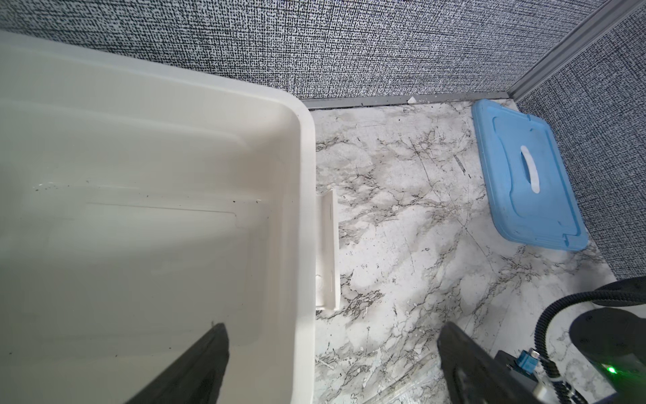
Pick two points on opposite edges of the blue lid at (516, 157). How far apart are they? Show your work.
Actual size ≈ 32.7 cm
Edges: (499, 104), (547, 247)
Apparent size = √((547 - 499)² + (247 - 104)²) = 151 px
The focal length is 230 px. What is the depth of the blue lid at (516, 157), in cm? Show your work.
Depth = focal length × actual size / apparent size = 230 × 32.7 / 151 = 49.8 cm
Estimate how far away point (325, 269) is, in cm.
18.4
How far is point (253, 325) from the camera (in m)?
0.278
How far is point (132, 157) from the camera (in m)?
0.241
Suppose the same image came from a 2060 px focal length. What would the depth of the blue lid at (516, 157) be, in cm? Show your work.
Depth = focal length × actual size / apparent size = 2060 × 32.7 / 151 = 446.1 cm
